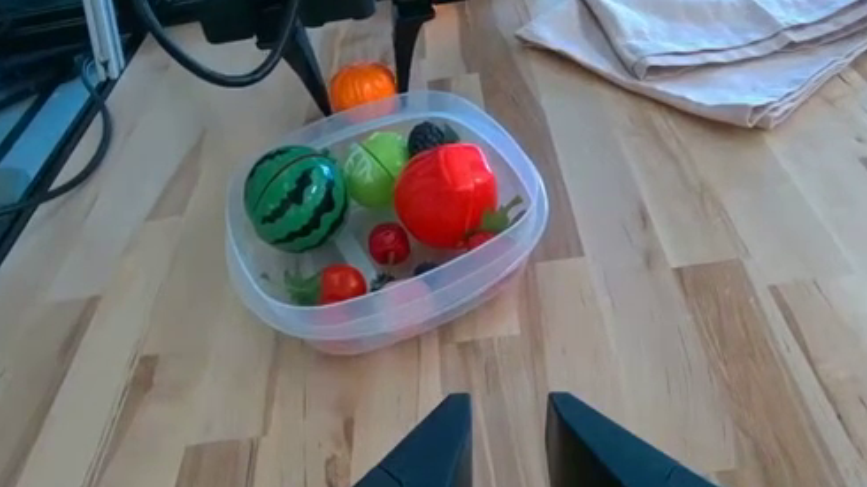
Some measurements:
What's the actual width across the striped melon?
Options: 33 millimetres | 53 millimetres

53 millimetres

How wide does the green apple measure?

30 millimetres

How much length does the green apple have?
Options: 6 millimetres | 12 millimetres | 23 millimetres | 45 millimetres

45 millimetres

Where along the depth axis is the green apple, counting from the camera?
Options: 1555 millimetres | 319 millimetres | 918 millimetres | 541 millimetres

319 millimetres

